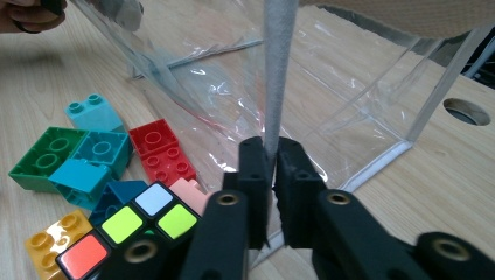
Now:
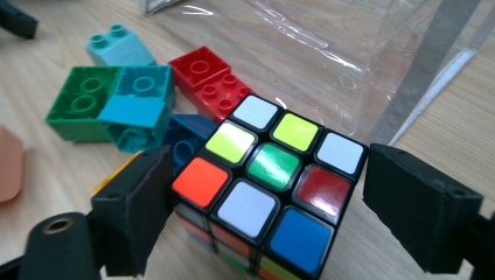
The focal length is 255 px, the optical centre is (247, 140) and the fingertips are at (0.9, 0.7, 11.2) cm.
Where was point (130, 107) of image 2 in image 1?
[76, 173]
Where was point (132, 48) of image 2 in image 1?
[103, 114]
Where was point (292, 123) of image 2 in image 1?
[177, 213]
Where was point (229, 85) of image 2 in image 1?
[171, 158]
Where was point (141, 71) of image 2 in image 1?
[104, 136]
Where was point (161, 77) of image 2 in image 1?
[118, 143]
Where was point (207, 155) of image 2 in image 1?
[99, 234]
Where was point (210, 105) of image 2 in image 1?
[149, 174]
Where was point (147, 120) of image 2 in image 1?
[86, 186]
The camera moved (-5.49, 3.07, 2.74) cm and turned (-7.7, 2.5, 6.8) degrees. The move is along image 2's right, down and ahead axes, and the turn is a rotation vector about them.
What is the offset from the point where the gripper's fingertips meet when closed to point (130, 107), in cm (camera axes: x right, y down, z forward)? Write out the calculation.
Match in image 1: (76, 173)
Lens distortion: small
Corrected for the turn = (76, 173) rotated by (7.7, -2.5, -6.8) degrees = (65, 160)
Parallax in x = 65 − 130 = -65 px
Pixels from centre = 65 − 247 = -182 px
Depth = (focal length × move right − pixels from centre × move ahead) ÷ parallax = (255 × (-5.49) − (-182) × 2.74) ÷ (-65) = (-1399.95 − (-498.68)) ÷ (-65) = -901.27 ÷ (-65) = 13.9 cm
Right of the camera = (x − centre x) × depth ÷ focal length = (130 − 247) × 13.9 ÷ 255 = -6.4 cm
Down from the camera = (y − centre y) × depth ÷ focal length = (107 − 140) × 13.9 ÷ 255 = -1.8 cm
From the fingertips = (right, down, depth) − fingertips = (-6.4, -1.8, 13.9) − (0.9, 0.7, 11.2) = (-7.3, -2.5, 2.7) cm
Between the fingers? no
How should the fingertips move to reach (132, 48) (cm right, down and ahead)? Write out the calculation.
Match in image 1: (103, 114)
Lens distortion: small
Corrected for the turn = (103, 114) rotated by (7.7, -2.5, -6.8) degrees = (81, 97)
Parallax in x = 81 − 132 = -51 px
Pixels from centre = 81 − 247 = -166 px
Depth = (focal length × move right − pixels from centre × move ahead) ÷ parallax = (255 × (-5.49) − (-166) × 2.74) ÷ (-51) = (-1399.95 − (-454.84)) ÷ (-51) = -945.11 ÷ (-51) = 18.5 cm
Right of the camera = (x − centre x) × depth ÷ focal length = (132 − 247) × 18.5 ÷ 255 = -8.3 cm
Down from the camera = (y − centre y) × depth ÷ focal length = (48 − 140) × 18.5 ÷ 255 = -6.7 cm
From the fingertips = (right, down, depth) − fingertips = (-8.3, -6.7, 18.5) − (0.9, 0.7, 11.2) = (-9.2, -7.4, 7.3) cm
Between the fingers? no
